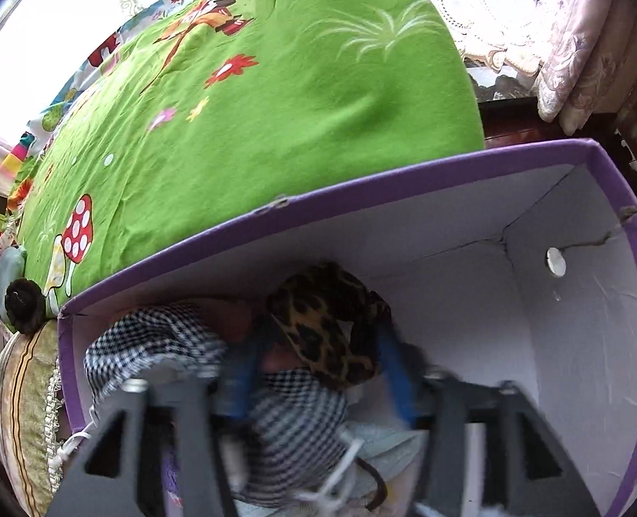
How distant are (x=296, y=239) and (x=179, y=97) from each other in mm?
128

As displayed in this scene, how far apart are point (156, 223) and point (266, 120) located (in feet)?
0.205

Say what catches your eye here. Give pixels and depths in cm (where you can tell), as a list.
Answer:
- purple box (610, 167)
- leopard-print cloth (324, 316): 11.0 cm

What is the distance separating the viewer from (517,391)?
0.060 m

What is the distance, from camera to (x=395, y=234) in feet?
0.360

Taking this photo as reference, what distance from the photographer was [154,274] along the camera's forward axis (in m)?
0.092

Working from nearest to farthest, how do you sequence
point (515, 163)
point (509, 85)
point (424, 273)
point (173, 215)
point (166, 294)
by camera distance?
point (515, 163) → point (173, 215) → point (166, 294) → point (424, 273) → point (509, 85)

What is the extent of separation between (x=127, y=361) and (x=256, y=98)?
132 millimetres

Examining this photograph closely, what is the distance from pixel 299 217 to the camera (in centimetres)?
7.7

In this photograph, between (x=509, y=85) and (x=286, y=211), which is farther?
(x=509, y=85)

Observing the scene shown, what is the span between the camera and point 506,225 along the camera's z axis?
0.450 feet

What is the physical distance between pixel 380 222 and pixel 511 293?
12.6 centimetres

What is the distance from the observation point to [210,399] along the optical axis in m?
0.067

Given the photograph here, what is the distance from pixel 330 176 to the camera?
0.078 metres

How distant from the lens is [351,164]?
0.255 feet

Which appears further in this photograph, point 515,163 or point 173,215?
point 173,215

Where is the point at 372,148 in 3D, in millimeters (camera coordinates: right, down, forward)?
(17, -35, 78)

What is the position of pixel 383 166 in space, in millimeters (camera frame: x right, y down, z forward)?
(20, -28, 76)
